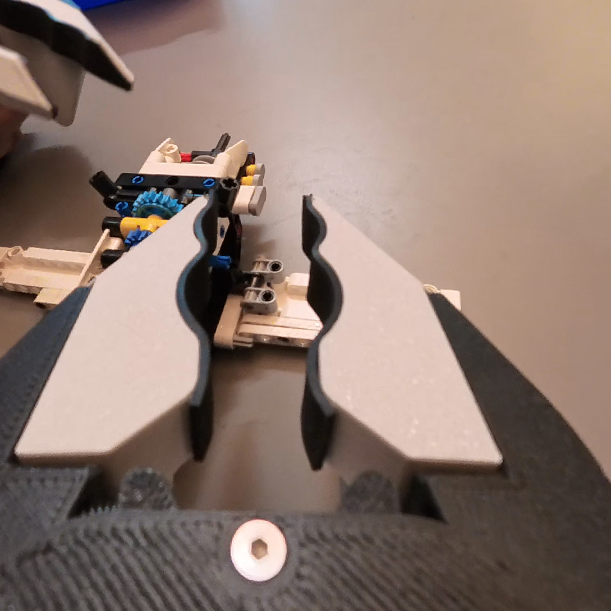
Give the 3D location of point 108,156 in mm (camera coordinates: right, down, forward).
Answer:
(-125, -95, 264)

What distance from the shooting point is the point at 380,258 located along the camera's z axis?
0.344 feet

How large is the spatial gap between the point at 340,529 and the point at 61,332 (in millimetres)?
57

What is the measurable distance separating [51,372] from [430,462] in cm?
6.0

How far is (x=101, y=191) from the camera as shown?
170 mm

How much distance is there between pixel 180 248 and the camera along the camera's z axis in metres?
0.10

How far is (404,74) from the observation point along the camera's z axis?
0.27 metres

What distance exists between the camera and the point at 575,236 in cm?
20.9

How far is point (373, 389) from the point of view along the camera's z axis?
0.08 metres

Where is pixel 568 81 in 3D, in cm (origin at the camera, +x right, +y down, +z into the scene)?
(14.5, -12.7, 25.0)

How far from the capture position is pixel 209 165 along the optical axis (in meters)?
0.18

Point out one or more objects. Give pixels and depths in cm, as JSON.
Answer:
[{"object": "grey table", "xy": [481, 107], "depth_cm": 24.8}]

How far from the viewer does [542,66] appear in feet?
0.84
